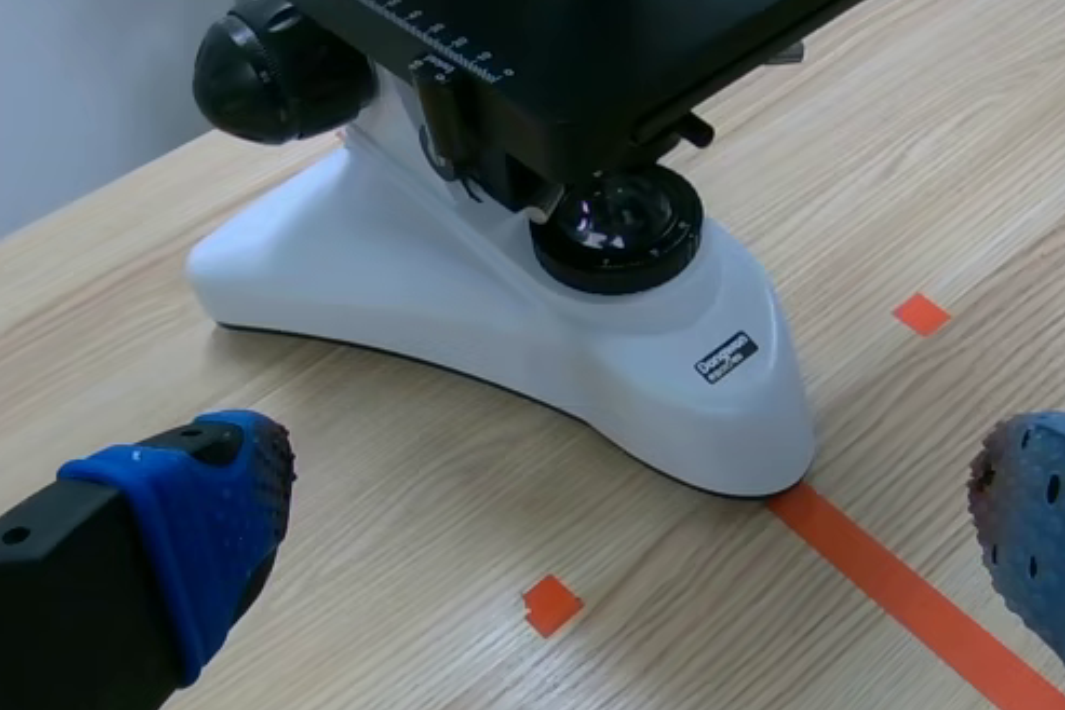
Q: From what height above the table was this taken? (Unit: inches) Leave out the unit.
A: 11.7
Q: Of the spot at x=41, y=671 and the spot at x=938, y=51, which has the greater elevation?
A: spot at x=41, y=671
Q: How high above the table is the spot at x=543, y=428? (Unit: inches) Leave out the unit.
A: 0.0
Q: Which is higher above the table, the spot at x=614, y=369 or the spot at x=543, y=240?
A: spot at x=543, y=240
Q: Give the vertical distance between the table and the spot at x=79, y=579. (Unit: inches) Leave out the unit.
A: 9.1
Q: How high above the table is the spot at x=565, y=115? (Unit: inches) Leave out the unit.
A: 6.8
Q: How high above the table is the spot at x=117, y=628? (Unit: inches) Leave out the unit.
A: 8.8
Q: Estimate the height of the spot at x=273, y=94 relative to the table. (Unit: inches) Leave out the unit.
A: 5.2
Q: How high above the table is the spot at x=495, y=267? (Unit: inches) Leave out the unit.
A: 2.6
